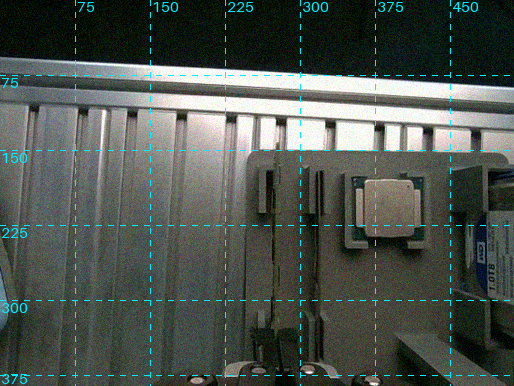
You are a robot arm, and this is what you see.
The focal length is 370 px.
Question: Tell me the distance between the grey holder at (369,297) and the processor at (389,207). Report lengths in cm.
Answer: 7.1

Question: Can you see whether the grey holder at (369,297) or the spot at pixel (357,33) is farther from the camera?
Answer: spot at pixel (357,33)

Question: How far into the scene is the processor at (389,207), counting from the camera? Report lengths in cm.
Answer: 27.3

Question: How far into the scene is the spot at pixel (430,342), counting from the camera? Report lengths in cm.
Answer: 26.7

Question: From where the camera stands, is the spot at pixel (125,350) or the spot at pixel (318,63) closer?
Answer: spot at pixel (125,350)

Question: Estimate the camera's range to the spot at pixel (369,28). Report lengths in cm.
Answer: 116.5

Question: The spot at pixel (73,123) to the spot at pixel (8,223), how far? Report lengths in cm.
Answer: 9.3

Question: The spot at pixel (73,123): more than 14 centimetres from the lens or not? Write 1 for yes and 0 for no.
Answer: 1

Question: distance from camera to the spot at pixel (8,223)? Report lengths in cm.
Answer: 28.6

